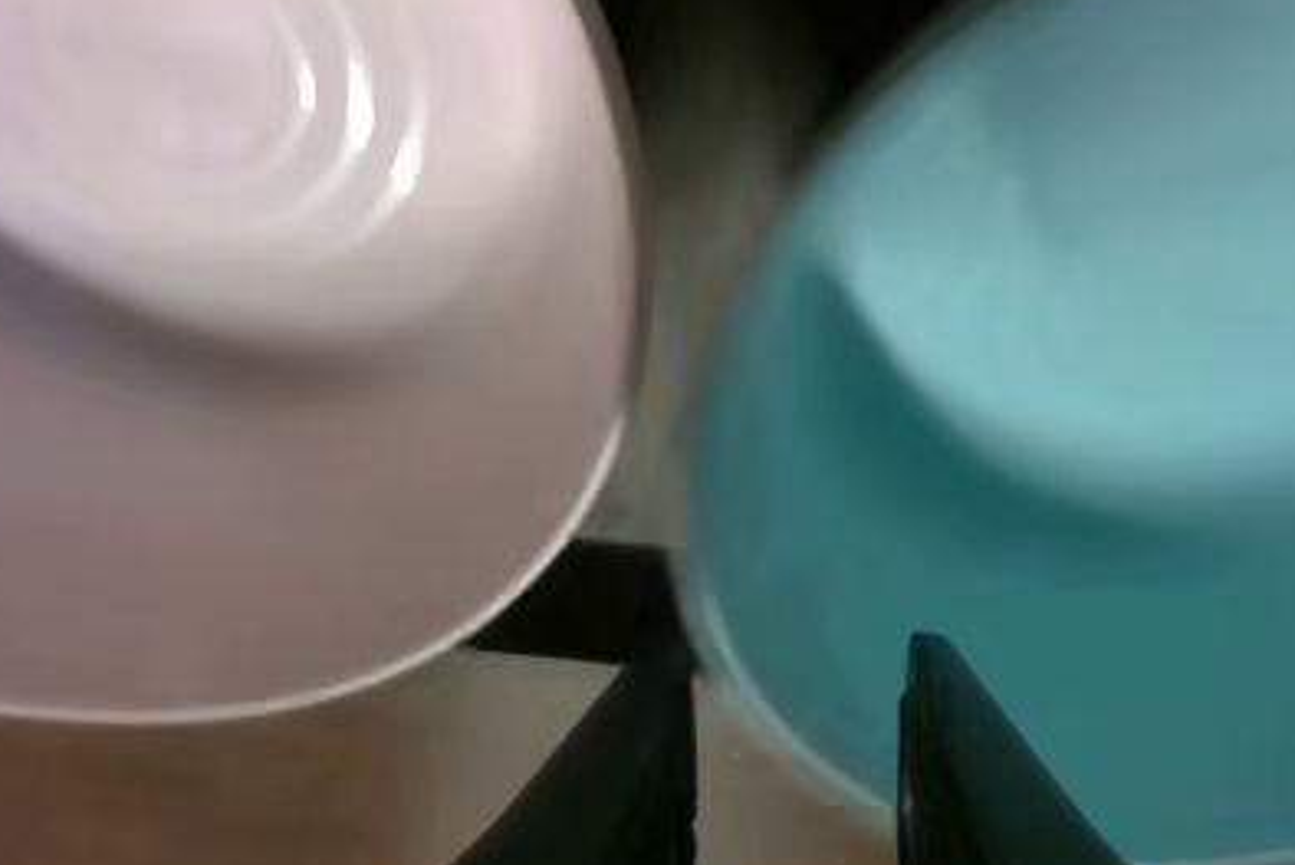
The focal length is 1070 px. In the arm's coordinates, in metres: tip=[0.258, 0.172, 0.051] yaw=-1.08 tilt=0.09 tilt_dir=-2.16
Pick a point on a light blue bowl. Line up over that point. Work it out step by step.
Light blue bowl: pixel (1276, 393)
Spot straight below the gripper: (764, 367)
Offset right in the picture ≈ 0.067 m
Offset up in the picture ≈ 0.002 m
Picture right, in the arm's axes = (cos(yaw), sin(yaw)) = (cos(-1.08), sin(-1.08)) = (0.471, -0.882)
Picture up, in the arm's axes = (-sin(yaw), cos(yaw)) = (0.882, 0.471)
Move = offset right * picture right + offset up * picture up = 0.067 * (0.471, -0.882) + 0.002 * (0.882, 0.471) = (0.033, -0.058) m
New position = tip + move = (0.258, 0.172) + (0.033, -0.058) = (0.291, 0.114) m
Distance to move = sqrt(0.033^2 + (-0.058)^2) = 0.067 m
Lined up to begin with (within 0.02 m)? 0.067 >= 0.02, so no
